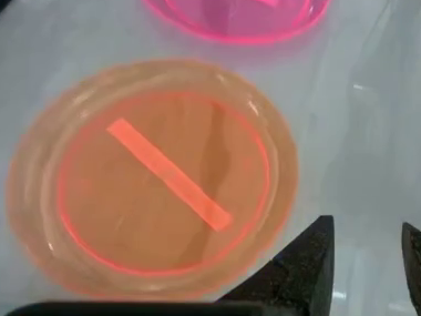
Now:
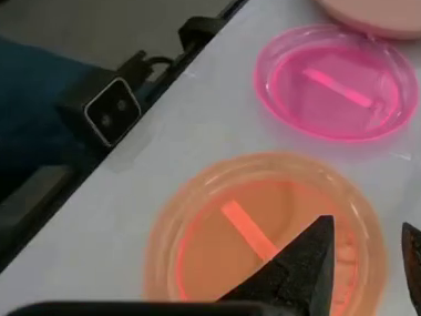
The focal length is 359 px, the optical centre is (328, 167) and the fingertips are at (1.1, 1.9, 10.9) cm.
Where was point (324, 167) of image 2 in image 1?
[225, 73]
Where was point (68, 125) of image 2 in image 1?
out of view
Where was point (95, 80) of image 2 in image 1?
out of view
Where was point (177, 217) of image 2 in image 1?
[47, 139]
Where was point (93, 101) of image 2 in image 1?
out of view
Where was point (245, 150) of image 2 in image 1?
[126, 57]
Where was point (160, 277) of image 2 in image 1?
[34, 209]
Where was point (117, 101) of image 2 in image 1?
out of view
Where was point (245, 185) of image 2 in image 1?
[133, 99]
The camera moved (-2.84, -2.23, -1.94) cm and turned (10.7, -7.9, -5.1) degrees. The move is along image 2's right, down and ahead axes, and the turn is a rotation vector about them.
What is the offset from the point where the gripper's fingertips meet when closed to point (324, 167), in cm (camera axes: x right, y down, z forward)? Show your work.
Same point in image 1: (225, 73)
Lens distortion: small
Corrected for the turn = (225, 73) rotated by (-10.7, 7.9, 5.1) degrees = (285, 138)
Disparity in x = 285 − 324 = -39 px
Pixels from centre = 285 − 328 = -43 px
Depth = (focal length × move right − pixels from centre × move ahead) ÷ disparity = (359 × (-2.84) − (-43) × (-1.94)) ÷ (-39) = (-1019.56 − 83.42) ÷ (-39) = -1102.98 ÷ (-39) = 28.3 cm
Right of the camera = (x − centre x) × depth ÷ focal length = (324 − 328) × 28.3 ÷ 359 = -0.3 cm
Down from the camera = (y − centre y) × depth ÷ focal length = (167 − 167) × 28.3 ÷ 359 = 0.0 cm
Offset = (right, down, depth) − fingertips = (-0.3, 0.0, 28.3) − (1.1, 1.9, 10.9) = (-1.4, -1.9, 17.4) cm
Between the fingers? no
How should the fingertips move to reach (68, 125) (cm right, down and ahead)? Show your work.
Same point in image 1: out of view, so can't triangulate
Depth by eye ≈ 25.8 cm
Right of the camera ≈ -18.9 cm
Down from the camera ≈ -3.0 cm
Offset = (right, down, depth) − fingertips = (-18.9, -3.0, 25.8) − (1.1, 1.9, 10.9) = (-20.0, -4.9, 14.9) cm
Between the fingers? no
